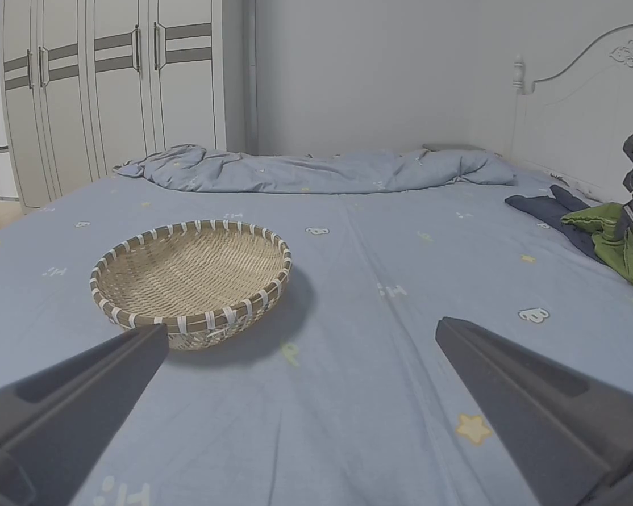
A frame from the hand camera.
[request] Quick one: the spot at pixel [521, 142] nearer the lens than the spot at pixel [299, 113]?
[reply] Yes
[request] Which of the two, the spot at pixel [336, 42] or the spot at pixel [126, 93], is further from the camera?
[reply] The spot at pixel [336, 42] lies farther out.
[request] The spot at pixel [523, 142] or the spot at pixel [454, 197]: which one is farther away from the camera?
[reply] The spot at pixel [523, 142] is deeper.
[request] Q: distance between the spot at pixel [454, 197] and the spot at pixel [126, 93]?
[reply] 1.59 m
